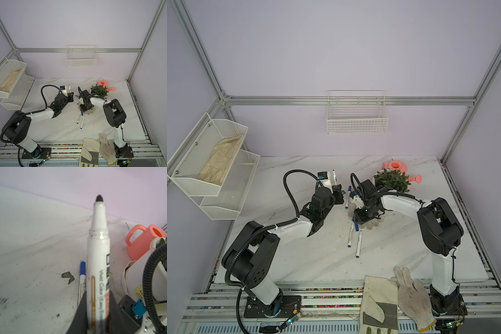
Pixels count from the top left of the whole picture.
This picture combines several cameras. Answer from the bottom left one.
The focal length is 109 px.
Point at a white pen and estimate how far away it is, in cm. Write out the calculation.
Pixel: (98, 248)
Endpoints: (86, 264), (109, 264)
Span in pixels = 109 − 86 = 23 px
True span ≈ 1.3 cm
Depth = focal length × true span / span in pixels = 109 × 1.3 / 23 = 6.2 cm
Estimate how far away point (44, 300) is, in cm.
21.2
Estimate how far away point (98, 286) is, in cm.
5.8
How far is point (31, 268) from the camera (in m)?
0.24
